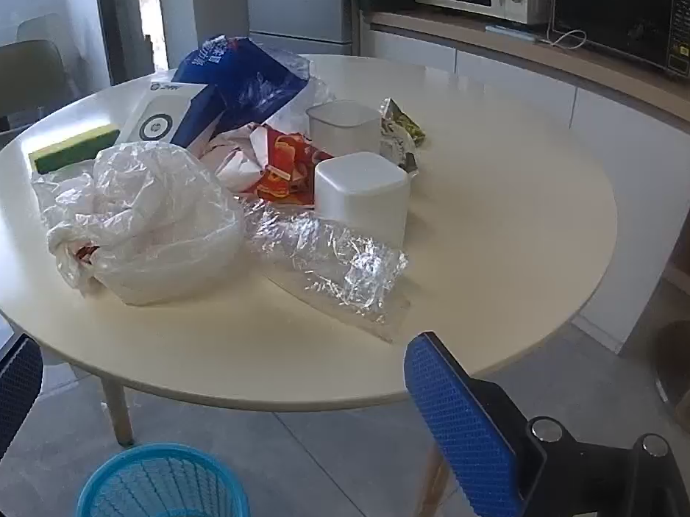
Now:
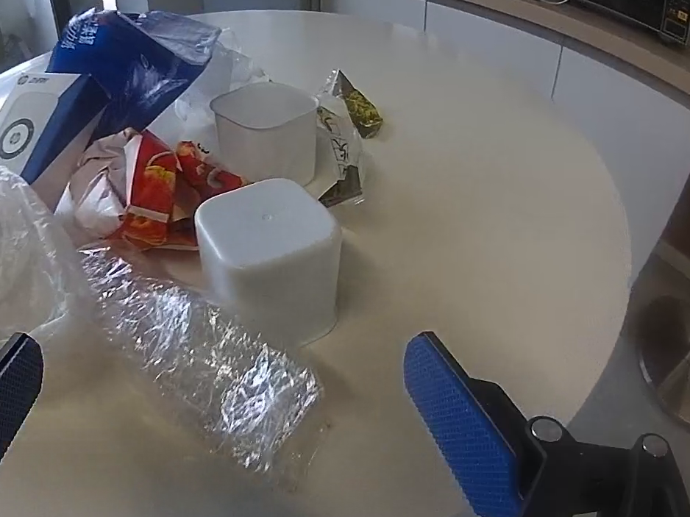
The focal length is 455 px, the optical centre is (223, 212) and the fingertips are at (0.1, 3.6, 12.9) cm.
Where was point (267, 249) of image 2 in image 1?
[369, 183]
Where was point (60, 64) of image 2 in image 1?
[188, 77]
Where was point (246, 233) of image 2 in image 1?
[354, 176]
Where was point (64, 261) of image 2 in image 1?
[227, 195]
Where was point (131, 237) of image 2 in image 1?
[262, 190]
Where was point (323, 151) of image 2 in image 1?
[386, 149]
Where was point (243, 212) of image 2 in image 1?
[348, 167]
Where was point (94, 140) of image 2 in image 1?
[217, 134]
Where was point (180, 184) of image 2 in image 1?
[295, 158]
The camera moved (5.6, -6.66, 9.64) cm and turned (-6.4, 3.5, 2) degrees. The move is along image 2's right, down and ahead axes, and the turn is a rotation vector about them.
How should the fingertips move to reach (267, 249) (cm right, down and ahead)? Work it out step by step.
Same point in image 1: (369, 183)
Lens distortion: small
Corrected for the turn = (369, 183) rotated by (6.4, -3.5, -2) degrees = (339, 128)
Disparity in y = 128 - 249 = -121 px
Pixels from centre = 128 - 212 = -84 px
Depth = (focal length * move down - pixels from centre * move ahead) / disparity = (455 * (-6.66) - (-84) * 9.64) / (-121) = (-3030.3 - (-809.76)) / (-121) = -2220.54 / (-121) = 18.4 cm
Right of the camera = (x - centre x) * depth / focal length = (267 - 223) * 18.4 / 455 = 1.8 cm
Down from the camera = (y - centre y) * depth / focal length = (249 - 212) * 18.4 / 455 = 1.5 cm
Offset = (right, down, depth) - fingertips = (1.8, 1.5, 18.4) - (0.1, 3.6, 12.9) = (1.7, -2.1, 5.5) cm
If I closed now, would that point be between the fingertips? no
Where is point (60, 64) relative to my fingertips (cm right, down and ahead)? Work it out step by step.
Same point in image 1: (188, 77)
Lens distortion: too large to triangulate
Estimated depth ≈ 30.7 cm
Right of the camera ≈ -12.0 cm
Down from the camera ≈ -10.9 cm
Offset = (right, down, depth) - fingertips = (-12.0, -10.9, 30.7) - (0.1, 3.6, 12.9) = (-12.1, -14.5, 17.8) cm
If I closed now, would that point be between the fingertips? no
